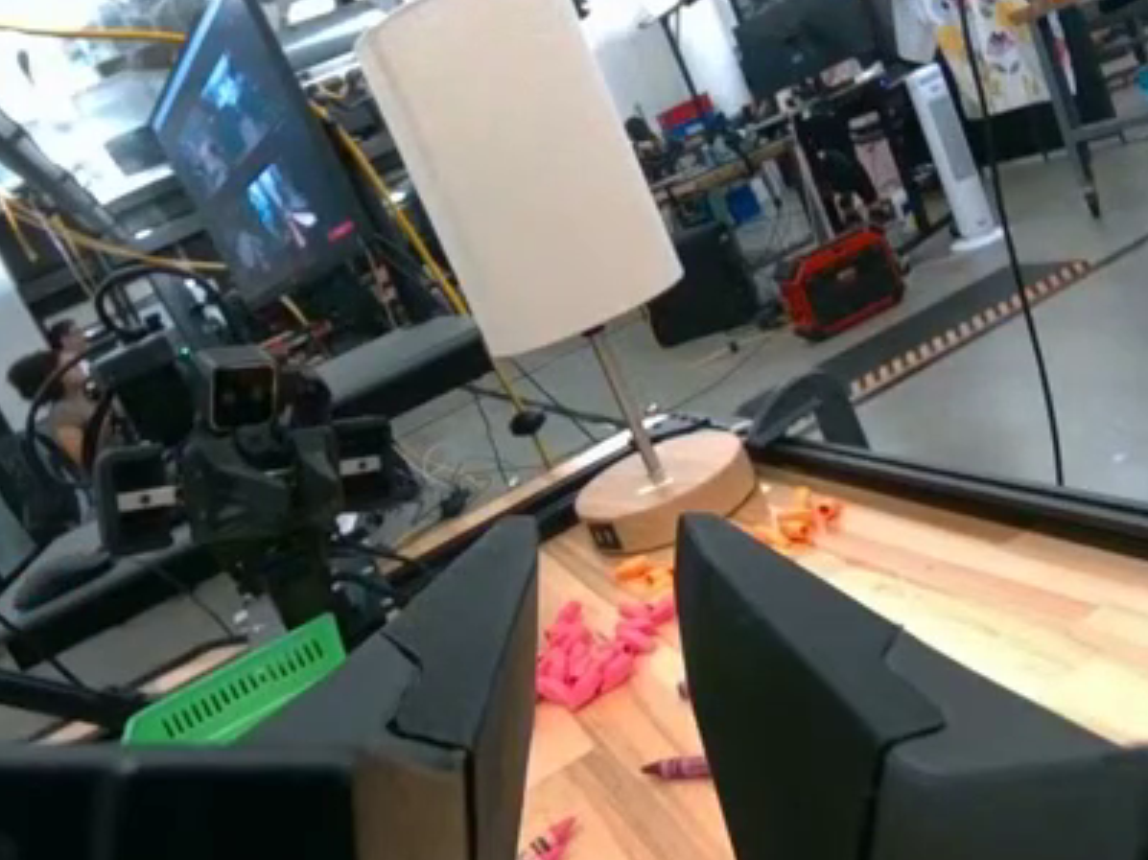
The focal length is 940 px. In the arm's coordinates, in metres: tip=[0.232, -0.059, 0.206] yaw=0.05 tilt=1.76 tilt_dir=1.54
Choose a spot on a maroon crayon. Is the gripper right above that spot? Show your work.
Maroon crayon: pixel (671, 769)
Where the gripper would land: below the image
Gap right in the image ≈ -0.029 m
Gap up in the image ≈ 0.292 m
Image right, in the arm's axes = (cos(yaw), sin(yaw)) = (cos(0.05), sin(0.05)) = (0.999, 0.050)
Image up, in the arm's axes = (-sin(yaw), cos(yaw)) = (-0.050, 0.999)
Move = gap right × image right + gap up × image up = -0.029 × (0.999, 0.050) + 0.292 × (-0.050, 0.999) = (-0.044, 0.290) m
New position = tip + move = (0.232, -0.059) + (-0.044, 0.290) = (0.188, 0.231) m
Distance to move = √((-0.044)² + 0.290²) = 0.293 m
Lined up (within 0.02 m)? 0.293 ≥ 0.02, so no
